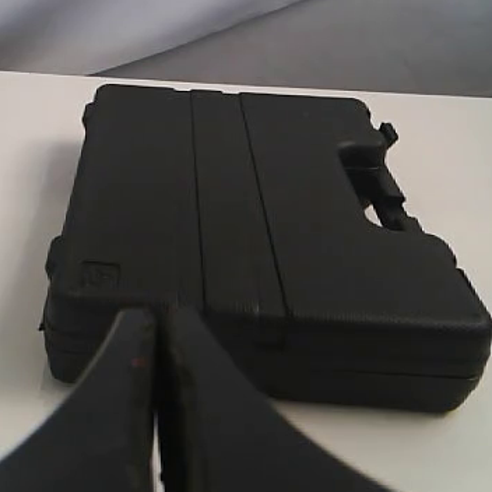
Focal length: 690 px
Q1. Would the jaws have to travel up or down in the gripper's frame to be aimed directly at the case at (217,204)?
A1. Move the gripper down.

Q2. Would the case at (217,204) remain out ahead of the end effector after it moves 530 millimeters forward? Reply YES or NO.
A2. NO

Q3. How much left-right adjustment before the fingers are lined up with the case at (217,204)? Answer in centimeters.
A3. Just about 3.6 centimeters to the right.

